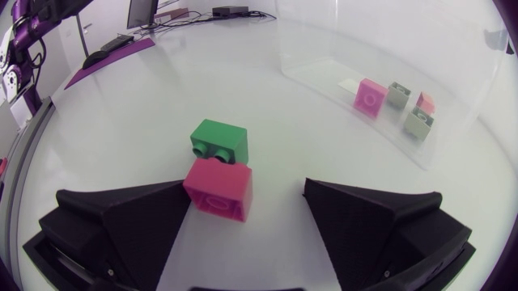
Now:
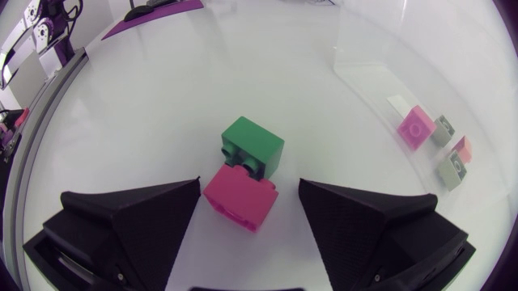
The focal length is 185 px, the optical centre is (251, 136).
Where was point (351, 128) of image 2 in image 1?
[310, 115]
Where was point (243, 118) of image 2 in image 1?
[207, 120]
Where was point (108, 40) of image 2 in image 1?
[70, 89]
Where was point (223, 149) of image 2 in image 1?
[195, 148]
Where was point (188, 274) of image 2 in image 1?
[190, 284]
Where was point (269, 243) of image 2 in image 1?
[262, 231]
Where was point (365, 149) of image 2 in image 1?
[327, 128]
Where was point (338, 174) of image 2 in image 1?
[308, 154]
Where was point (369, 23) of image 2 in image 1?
[306, 23]
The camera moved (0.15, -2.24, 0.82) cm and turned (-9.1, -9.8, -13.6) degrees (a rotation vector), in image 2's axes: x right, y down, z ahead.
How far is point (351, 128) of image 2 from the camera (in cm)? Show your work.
In image 1: (310, 115)
Lens distortion: too large to triangulate
Estimated depth ≈ 15.1 cm
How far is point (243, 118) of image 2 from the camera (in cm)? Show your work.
In image 1: (207, 120)
Lens distortion: small
With the camera's turn undone = (207, 120) rotated by (9.1, 9.8, 13.6) degrees = (247, 84)
Shift in y = 84 − 118 = -34 px
Pixels from centre = 84 − 136 = -52 px
Depth = (focal length × move down − pixels from centre × move ahead) / shift = (185 × (-2.24) − (-52) × 0.82) / (-34) = (-414.4 − (-42.64)) / (-34) = -371.76 / (-34) = 10.9 cm
